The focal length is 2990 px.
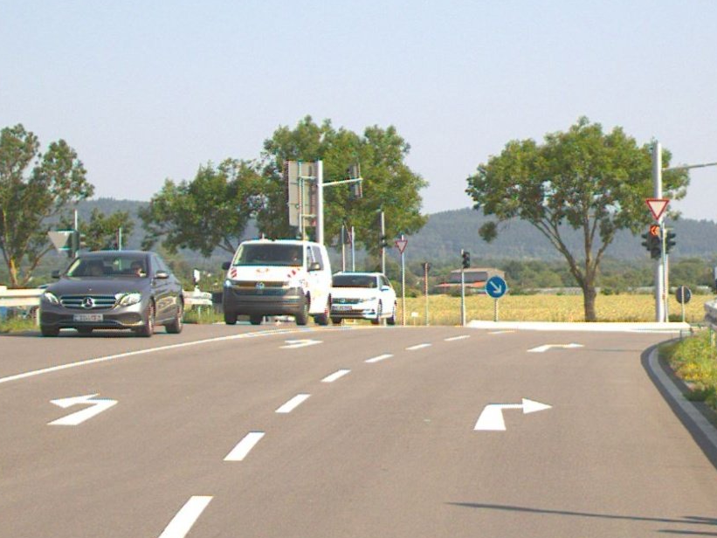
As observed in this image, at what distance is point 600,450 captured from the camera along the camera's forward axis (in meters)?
22.4

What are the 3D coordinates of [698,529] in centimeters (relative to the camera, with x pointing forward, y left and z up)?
(1636, -186, -142)

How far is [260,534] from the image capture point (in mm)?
15925

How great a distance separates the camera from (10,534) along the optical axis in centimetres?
1568

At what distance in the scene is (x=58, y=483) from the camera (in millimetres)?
18826

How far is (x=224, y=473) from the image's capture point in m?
19.8

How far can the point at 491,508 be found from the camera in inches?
684

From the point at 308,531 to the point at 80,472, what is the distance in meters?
4.03

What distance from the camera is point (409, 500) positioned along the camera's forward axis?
17960 mm

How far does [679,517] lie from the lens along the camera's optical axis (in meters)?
17.1

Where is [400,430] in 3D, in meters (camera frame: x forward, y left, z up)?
(24.25, -0.34, -1.30)

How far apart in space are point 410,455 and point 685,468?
85.3 inches

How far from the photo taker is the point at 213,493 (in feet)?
60.0

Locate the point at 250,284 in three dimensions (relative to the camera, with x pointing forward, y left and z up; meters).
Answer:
(67.44, 2.44, -0.35)
